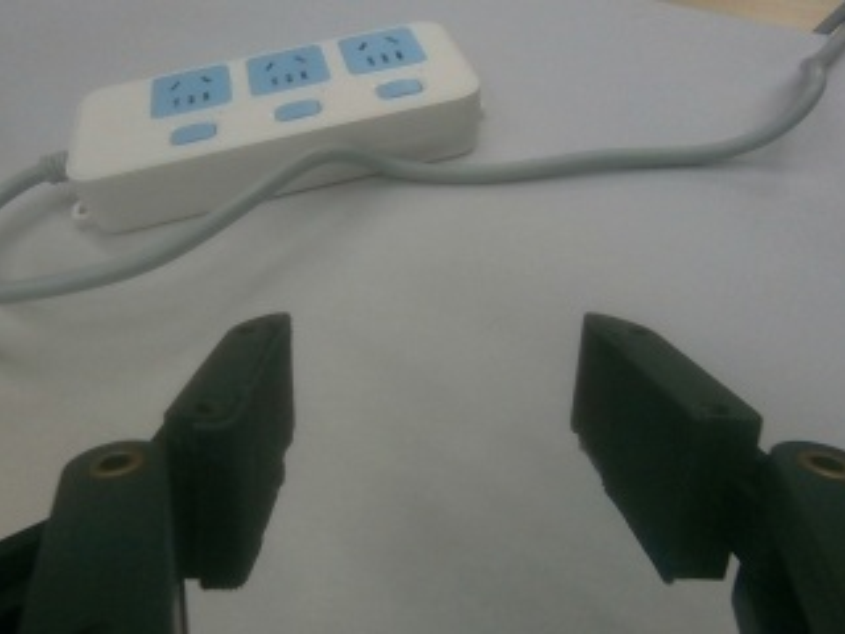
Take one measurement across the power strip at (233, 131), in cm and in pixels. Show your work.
Physical size ≈ 16.5 cm
Opposite edges: (66, 170), (476, 77)
Size in the image = √((476 − 66)² + (170 − 77)²) = 420 px
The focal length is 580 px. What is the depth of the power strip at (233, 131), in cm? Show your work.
Distance from the camera = focal length × physical size ÷ size in the image = 580 × 16.5 ÷ 420 = 22.8 cm
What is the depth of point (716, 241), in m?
0.206
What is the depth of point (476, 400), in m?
0.175
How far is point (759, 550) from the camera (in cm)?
6.5
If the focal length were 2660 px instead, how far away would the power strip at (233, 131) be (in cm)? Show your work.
Distance from the camera = focal length × physical size ÷ size in the image = 2660 × 16.5 ÷ 420 = 104.5 cm
